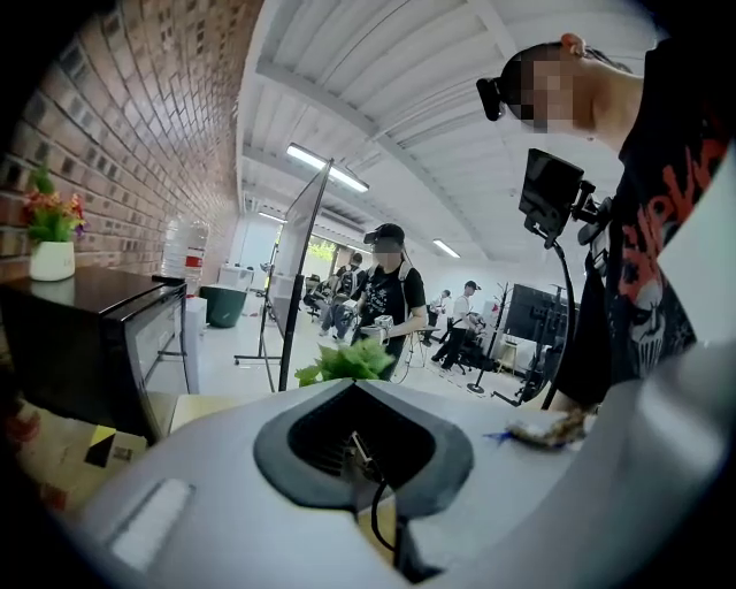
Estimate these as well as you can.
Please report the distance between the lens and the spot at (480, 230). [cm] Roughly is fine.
327 cm
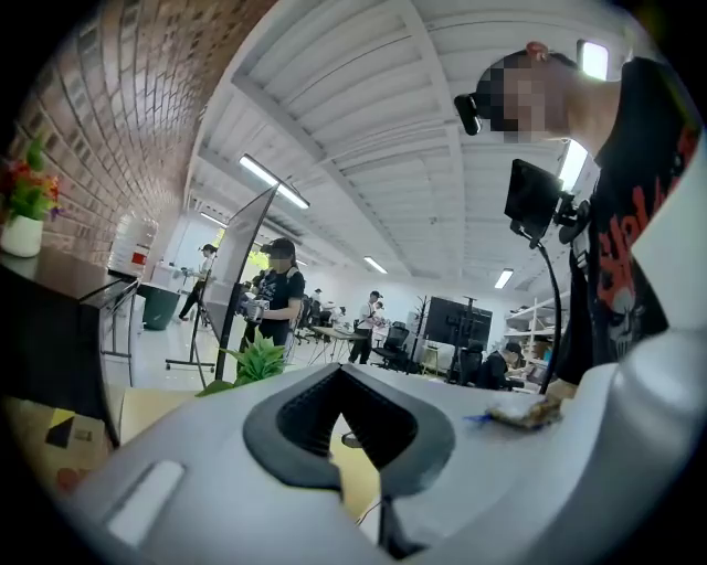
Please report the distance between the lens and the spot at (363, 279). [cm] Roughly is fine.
501 cm
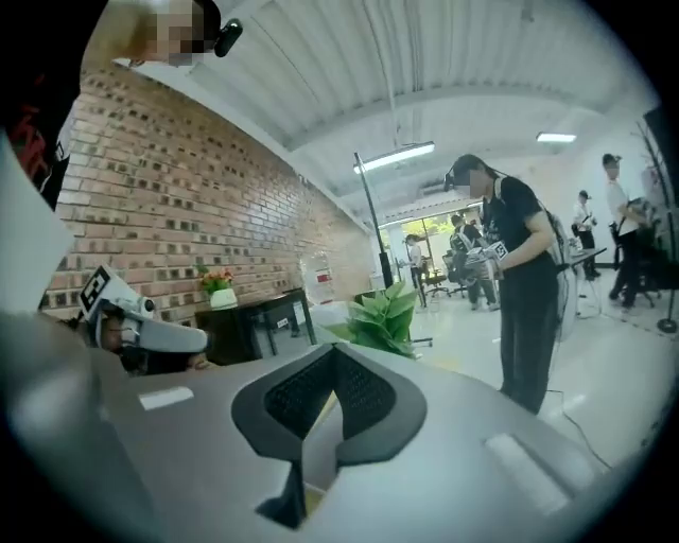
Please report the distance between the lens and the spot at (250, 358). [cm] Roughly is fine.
44 cm
